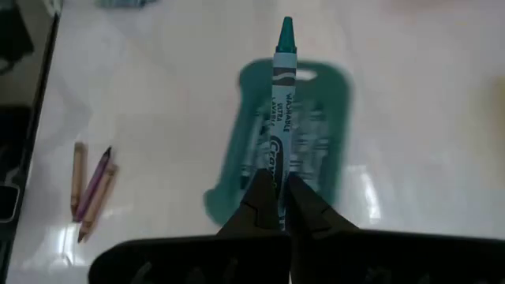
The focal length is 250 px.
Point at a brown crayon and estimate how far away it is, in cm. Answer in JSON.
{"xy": [90, 217], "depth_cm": 29.1}
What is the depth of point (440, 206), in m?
0.23
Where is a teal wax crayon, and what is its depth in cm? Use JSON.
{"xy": [285, 56], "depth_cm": 9.8}
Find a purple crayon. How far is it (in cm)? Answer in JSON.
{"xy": [87, 198], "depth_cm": 29.9}
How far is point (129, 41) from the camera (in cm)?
37.8
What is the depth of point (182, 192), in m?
0.28
